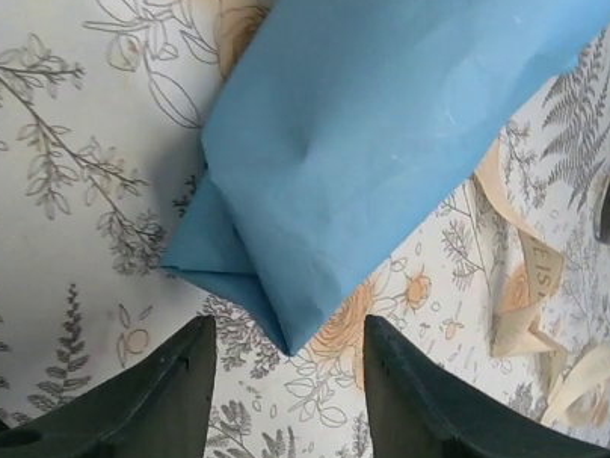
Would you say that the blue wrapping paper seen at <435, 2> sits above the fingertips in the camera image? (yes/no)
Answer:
Yes.
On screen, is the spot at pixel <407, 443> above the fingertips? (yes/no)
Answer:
No.
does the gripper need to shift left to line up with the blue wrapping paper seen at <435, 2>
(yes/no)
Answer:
no
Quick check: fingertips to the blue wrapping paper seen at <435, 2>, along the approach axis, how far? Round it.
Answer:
About 7 cm.
